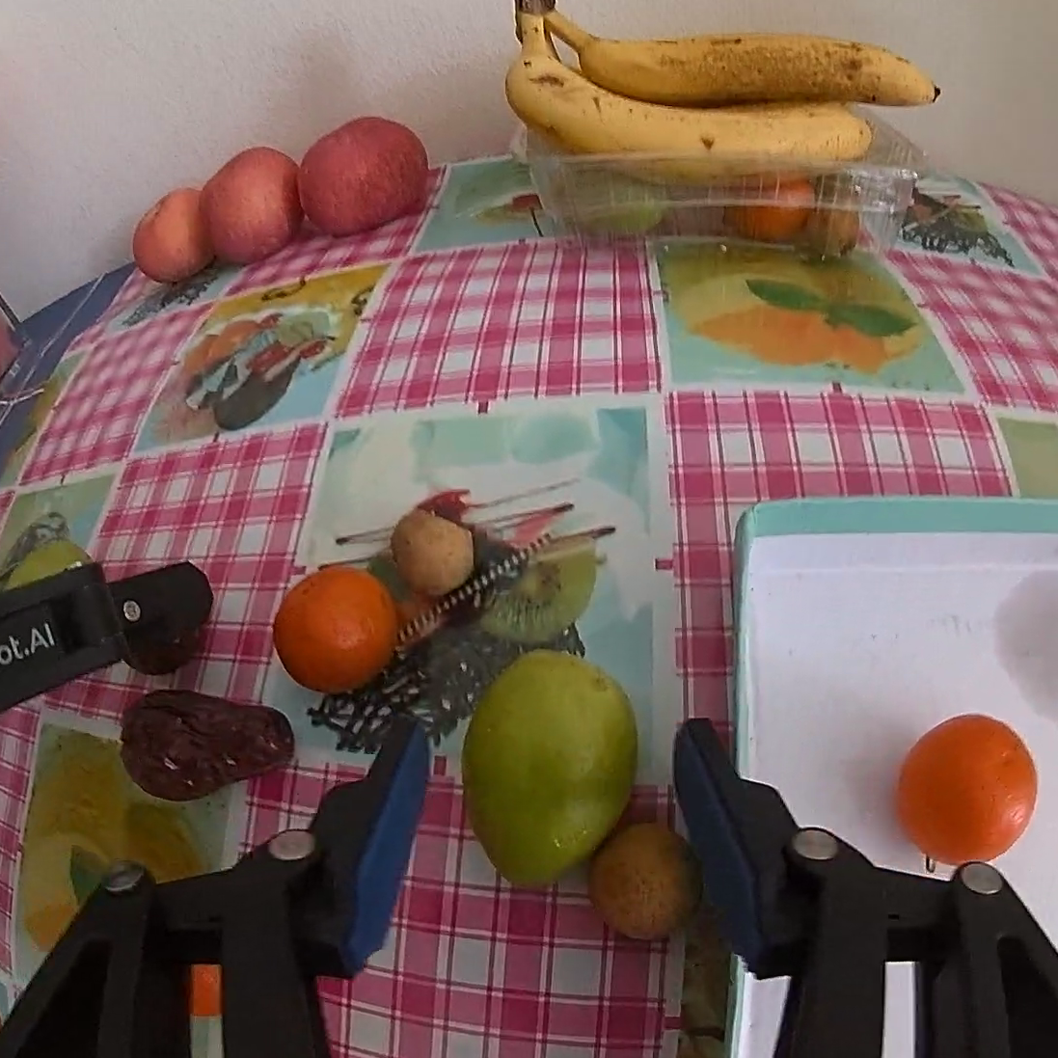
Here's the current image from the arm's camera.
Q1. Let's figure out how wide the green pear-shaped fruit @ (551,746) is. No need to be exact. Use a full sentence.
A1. The estimated width of the green pear-shaped fruit @ (551,746) is 4 cm.

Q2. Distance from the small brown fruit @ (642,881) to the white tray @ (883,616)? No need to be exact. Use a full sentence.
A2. From the white tray @ (883,616) to the small brown fruit @ (642,881) it is 10 cm.

